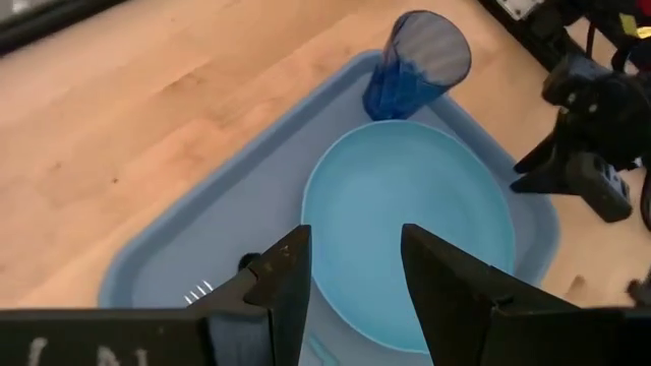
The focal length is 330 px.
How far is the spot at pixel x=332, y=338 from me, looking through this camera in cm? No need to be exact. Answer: 33 cm
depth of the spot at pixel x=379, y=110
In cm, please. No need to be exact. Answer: 39 cm
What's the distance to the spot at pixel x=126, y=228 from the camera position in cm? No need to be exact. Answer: 31 cm
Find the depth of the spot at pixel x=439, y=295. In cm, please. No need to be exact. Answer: 8 cm
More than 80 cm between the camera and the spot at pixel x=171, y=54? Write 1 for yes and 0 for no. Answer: 0
